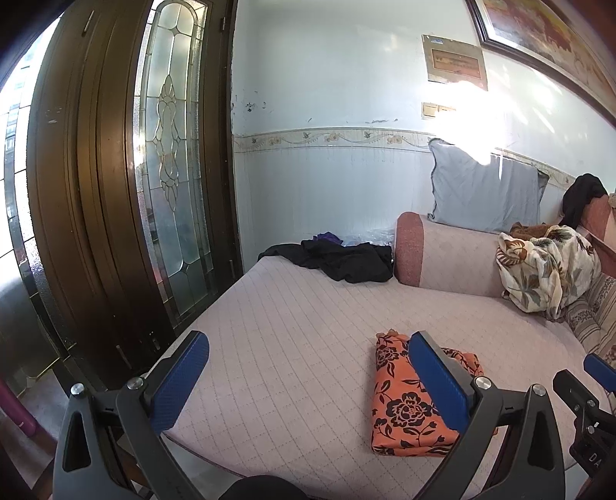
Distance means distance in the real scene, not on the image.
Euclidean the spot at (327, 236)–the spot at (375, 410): 90 cm.
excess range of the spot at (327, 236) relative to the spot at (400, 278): 28 cm.
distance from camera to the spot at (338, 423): 35 cm.
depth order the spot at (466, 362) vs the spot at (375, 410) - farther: The spot at (466, 362).
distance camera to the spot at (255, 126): 109 cm.
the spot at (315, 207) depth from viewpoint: 118 cm.
